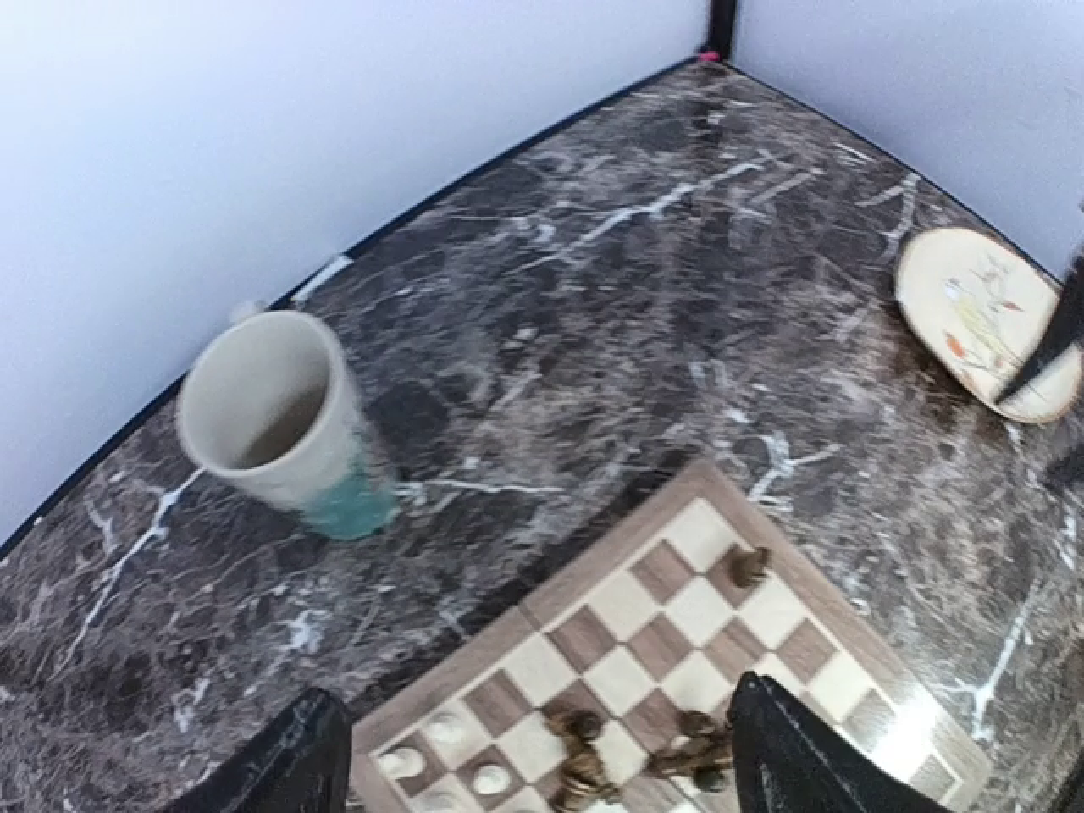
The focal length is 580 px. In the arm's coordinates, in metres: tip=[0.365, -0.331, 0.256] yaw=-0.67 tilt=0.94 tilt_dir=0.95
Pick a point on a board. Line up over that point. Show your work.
Board: at (641, 634)
Where the gripper would land: (566, 714)
Offset right in the image ≈ 0.042 m
Offset up in the image ≈ 0.042 m
Image right, in the arm's axes = (cos(yaw), sin(yaw)) = (cos(-0.67), sin(-0.67)) = (0.784, -0.621)
Image up, in the arm's axes = (-sin(yaw), cos(yaw)) = (0.621, 0.784)
Move = offset right × image right + offset up × image up = 0.042 × (0.784, -0.621) + 0.042 × (0.621, 0.784) = (0.059, 0.007) m
Target = tip + move = (0.365, -0.331) + (0.059, 0.007) = (0.424, -0.324) m
Length of the move = √(0.059² + 0.007²) = 0.059 m
Lined up already (within 0.02 m)? 0.059 ≥ 0.02, so no
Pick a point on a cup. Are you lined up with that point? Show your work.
Cup: at (268, 405)
Where the gripper would land: (566, 714)
Offset right in the image ≈ -0.166 m
Offset up in the image ≈ 0.162 m
Image right, in the arm's axes = (cos(yaw), sin(yaw)) = (cos(-0.67), sin(-0.67)) = (0.784, -0.621)
Image up, in the arm's axes = (-sin(yaw), cos(yaw)) = (0.621, 0.784)
Move = offset right × image right + offset up × image up = -0.166 × (0.784, -0.621) + 0.162 × (0.621, 0.784) = (-0.030, 0.230) m
Target = tip + move = (0.365, -0.331) + (-0.030, 0.230) = (0.335, -0.101) m
Length of the move = √((-0.030)² + 0.230²) = 0.232 m
Lined up (within 0.02 m)? 0.232 ≥ 0.02, so no
